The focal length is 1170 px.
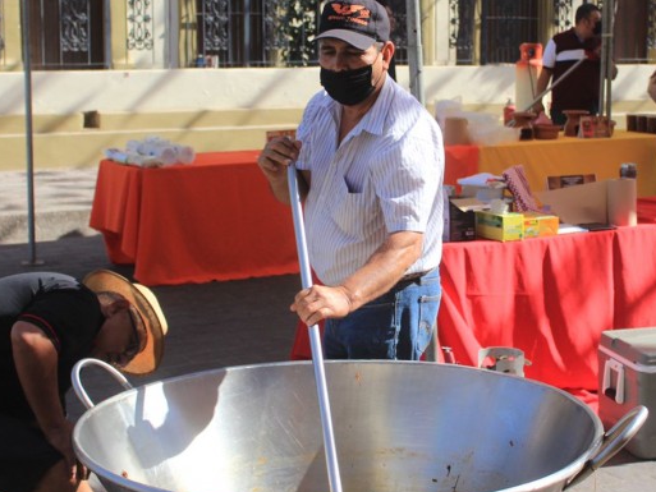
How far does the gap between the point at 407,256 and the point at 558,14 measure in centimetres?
1611

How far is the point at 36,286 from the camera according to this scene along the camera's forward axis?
10.9 feet

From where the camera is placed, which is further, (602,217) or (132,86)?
(132,86)

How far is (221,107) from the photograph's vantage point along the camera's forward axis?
14.7 metres

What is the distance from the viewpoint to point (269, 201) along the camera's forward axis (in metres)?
7.99

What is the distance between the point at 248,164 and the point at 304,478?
17.3ft

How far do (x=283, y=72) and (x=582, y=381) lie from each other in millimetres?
10127

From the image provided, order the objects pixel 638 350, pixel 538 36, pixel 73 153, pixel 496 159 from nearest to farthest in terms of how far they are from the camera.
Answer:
pixel 638 350 → pixel 496 159 → pixel 73 153 → pixel 538 36

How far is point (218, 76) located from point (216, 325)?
8134mm

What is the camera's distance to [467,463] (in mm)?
2714

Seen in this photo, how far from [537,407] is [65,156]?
444 inches

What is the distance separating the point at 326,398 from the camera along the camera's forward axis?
2.51 meters

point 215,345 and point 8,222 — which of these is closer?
point 215,345

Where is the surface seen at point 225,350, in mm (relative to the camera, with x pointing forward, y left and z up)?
(6367, 548, -563)

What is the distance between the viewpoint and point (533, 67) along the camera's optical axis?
12798 millimetres

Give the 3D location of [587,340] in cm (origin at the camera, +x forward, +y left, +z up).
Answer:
(538, -120, -44)

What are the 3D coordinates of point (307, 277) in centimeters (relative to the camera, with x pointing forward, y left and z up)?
(267, 5, -7)

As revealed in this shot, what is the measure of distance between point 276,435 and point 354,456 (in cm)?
19

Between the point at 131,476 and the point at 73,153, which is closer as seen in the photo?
the point at 131,476

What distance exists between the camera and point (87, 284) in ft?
11.7

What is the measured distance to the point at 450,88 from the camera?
1618 cm

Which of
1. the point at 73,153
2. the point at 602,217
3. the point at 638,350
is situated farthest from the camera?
the point at 73,153

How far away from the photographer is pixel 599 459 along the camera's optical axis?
2219mm
